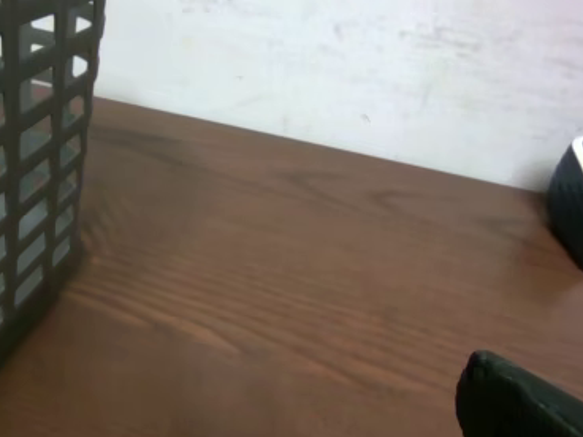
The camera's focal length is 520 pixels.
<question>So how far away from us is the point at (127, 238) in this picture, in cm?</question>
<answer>Close to 39.8 centimetres.</answer>
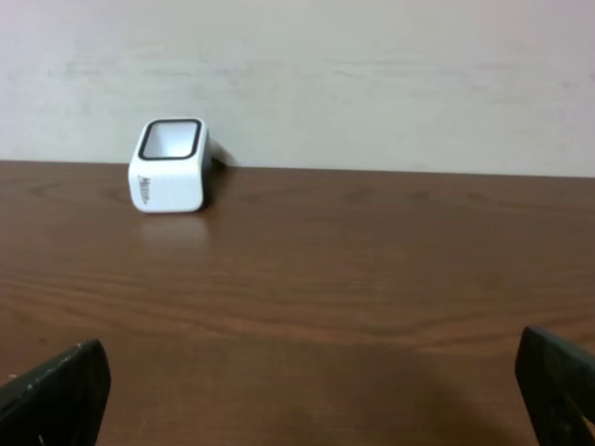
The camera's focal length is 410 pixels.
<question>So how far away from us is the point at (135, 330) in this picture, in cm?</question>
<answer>Close to 33.7 centimetres.</answer>
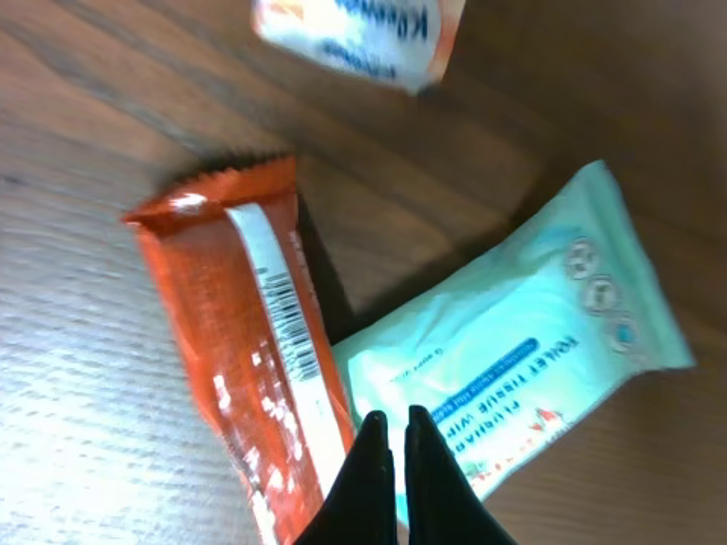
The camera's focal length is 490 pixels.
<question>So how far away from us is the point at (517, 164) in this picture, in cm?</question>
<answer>Close to 18.2 centimetres.</answer>
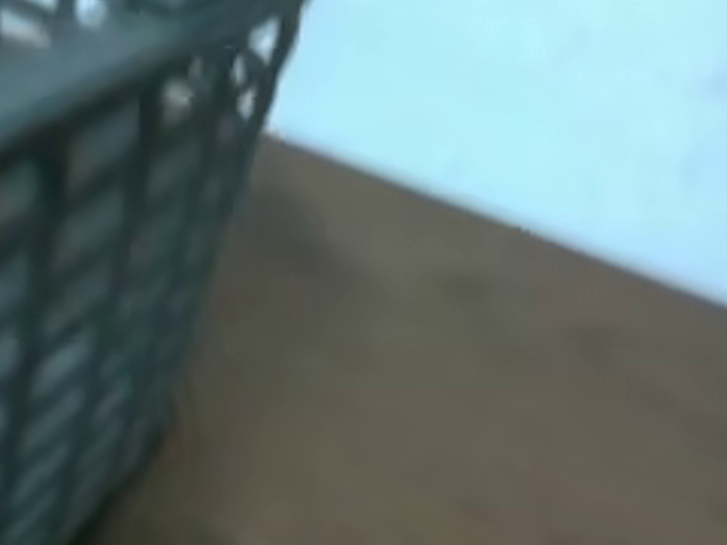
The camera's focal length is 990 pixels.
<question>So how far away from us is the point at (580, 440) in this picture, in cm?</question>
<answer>Close to 54.2 centimetres.</answer>
